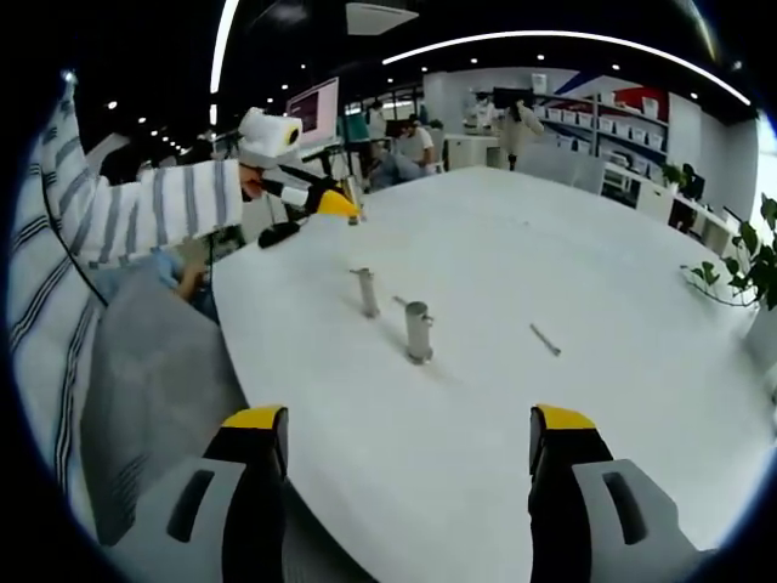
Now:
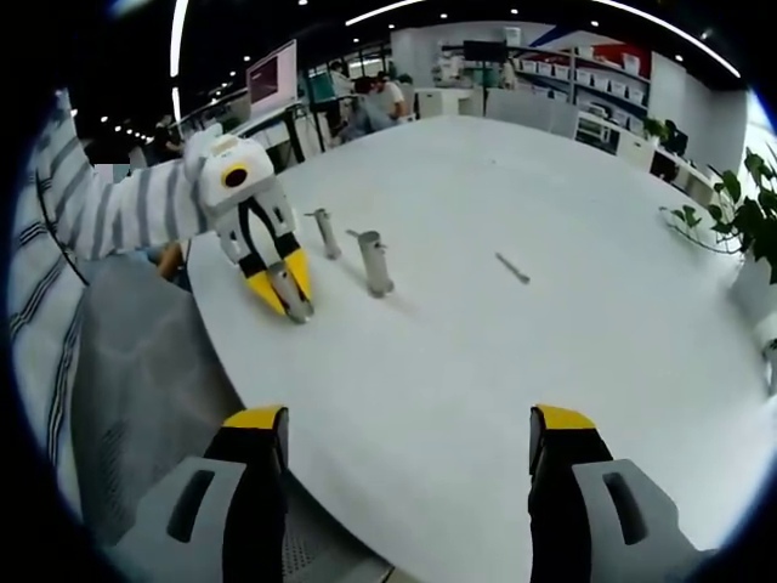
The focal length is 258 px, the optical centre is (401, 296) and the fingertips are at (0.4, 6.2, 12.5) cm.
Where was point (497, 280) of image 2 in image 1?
[529, 352]
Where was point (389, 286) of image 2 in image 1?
[428, 353]
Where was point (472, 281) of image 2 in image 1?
[507, 352]
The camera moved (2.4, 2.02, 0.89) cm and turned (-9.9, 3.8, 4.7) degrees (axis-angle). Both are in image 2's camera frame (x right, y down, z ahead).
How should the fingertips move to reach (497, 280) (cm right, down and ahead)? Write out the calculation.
Match in image 1: (529, 352)
Lens distortion: too large to triangulate
Depth ≈ 24.9 cm
Right of the camera ≈ 9.7 cm
Down from the camera ≈ -1.7 cm
From the fingertips = (right, down, depth) - fingertips = (9.7, -1.7, 24.9) - (0.4, 6.2, 12.5) = (9.3, -7.9, 12.4) cm
Would closing now pinch that exact spot? no
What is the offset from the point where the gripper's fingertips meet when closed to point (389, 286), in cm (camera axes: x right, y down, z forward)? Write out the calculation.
Match in image 1: (428, 353)
Lens distortion: small
With the camera's turn undone = (428, 353) rotated by (9.9, -3.8, -4.7) degrees = (413, 306)
Shift in x = 413 - 389 = 24 px
Pixels from centre = 413 - 401 = 12 px
Depth = (focal length · move right - pixels from centre · move ahead) / shift = (258 · 2.4 - 12 · 0.89) / 24 = (619.2 - 10.68) / 24 = 608.52 / 24 = 25.4 cm
Right of the camera = (x - centre x) · depth / focal length = (389 - 401) · 25.4 / 258 = -1.2 cm
Down from the camera = (y - centre y) · depth / focal length = (286 - 296) · 25.4 / 258 = -1.0 cm
From the fingertips = (right, down, depth) - fingertips = (-1.2, -1.0, 25.4) - (0.4, 6.2, 12.5) = (-1.6, -7.2, 12.9) cm
Would closing now pinch that exact spot? no
